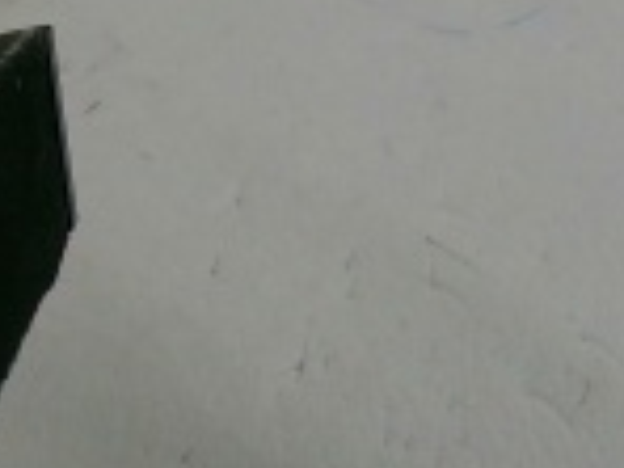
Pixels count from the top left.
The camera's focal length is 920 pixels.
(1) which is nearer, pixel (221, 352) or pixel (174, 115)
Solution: pixel (221, 352)
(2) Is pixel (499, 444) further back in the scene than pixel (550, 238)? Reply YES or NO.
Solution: NO
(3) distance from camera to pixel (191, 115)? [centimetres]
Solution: approximately 21.6 centimeters
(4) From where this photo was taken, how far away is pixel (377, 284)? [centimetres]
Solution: approximately 19.5 centimeters
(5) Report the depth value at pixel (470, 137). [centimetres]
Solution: approximately 22.3 centimeters
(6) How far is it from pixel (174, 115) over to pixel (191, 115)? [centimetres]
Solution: approximately 0.4 centimeters
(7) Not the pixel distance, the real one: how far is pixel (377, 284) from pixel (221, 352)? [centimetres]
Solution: approximately 3.6 centimeters
